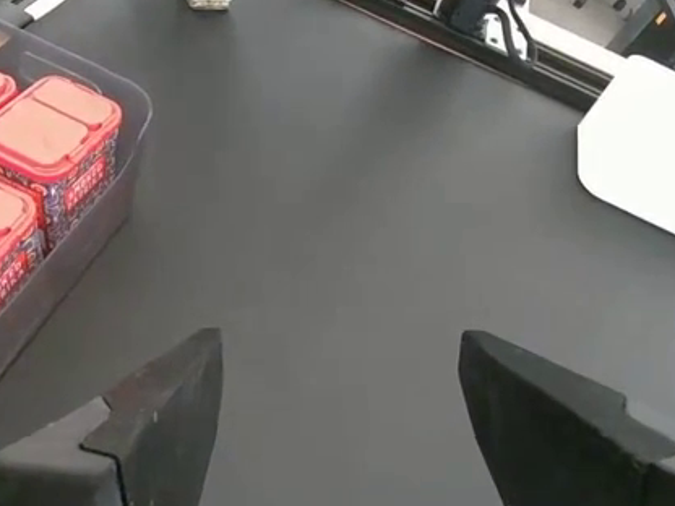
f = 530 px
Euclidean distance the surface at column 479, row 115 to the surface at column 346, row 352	33 centimetres.
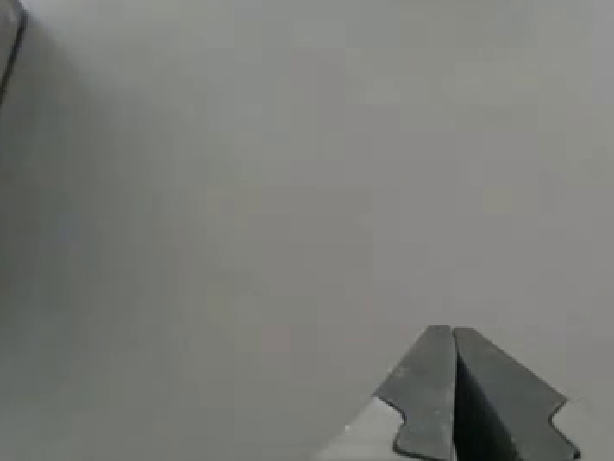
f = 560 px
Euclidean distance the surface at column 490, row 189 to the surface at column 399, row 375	12 centimetres.
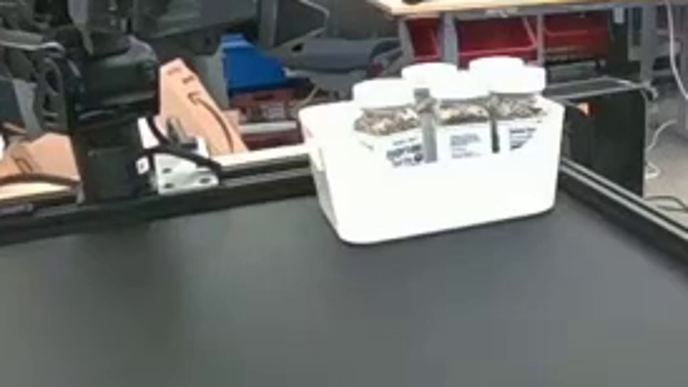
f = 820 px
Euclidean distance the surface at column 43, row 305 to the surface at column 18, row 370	9 centimetres.
